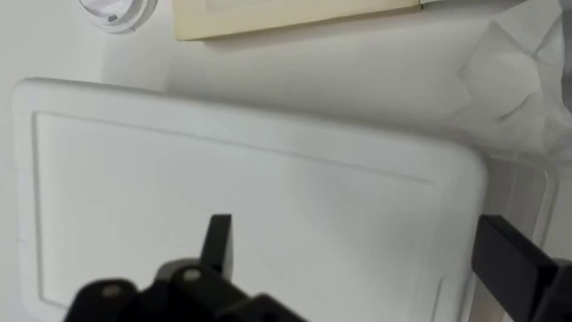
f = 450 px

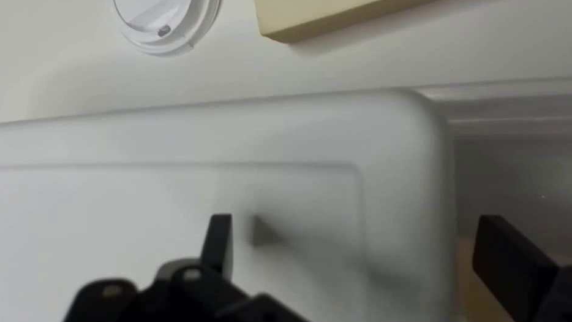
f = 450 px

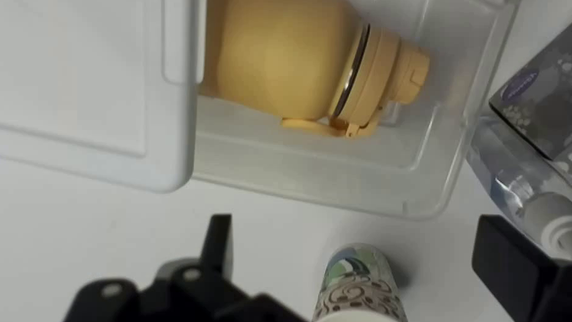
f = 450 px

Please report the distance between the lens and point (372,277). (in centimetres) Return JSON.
{"answer_cm": 34.7}
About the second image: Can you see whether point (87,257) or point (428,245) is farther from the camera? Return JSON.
{"answer": "point (87,257)"}
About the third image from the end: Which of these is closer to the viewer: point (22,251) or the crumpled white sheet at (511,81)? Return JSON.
{"answer": "crumpled white sheet at (511,81)"}
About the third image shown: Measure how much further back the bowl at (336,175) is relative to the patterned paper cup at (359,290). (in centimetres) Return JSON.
{"answer_cm": 6.3}
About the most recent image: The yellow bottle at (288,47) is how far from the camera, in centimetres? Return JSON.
{"answer_cm": 27.2}
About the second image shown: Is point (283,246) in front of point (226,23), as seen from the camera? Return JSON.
{"answer": true}
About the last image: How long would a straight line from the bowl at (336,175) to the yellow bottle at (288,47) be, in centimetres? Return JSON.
{"answer_cm": 14.9}
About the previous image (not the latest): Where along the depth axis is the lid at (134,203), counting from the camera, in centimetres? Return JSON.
{"answer_cm": 19.1}
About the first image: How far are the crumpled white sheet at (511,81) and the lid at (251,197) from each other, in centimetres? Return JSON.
{"answer_cm": 17.3}
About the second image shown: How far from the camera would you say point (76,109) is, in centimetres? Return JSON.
{"answer_cm": 35.8}
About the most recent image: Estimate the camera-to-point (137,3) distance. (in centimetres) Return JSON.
{"answer_cm": 24.7}
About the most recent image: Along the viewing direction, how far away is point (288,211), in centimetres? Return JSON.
{"answer_cm": 41.2}
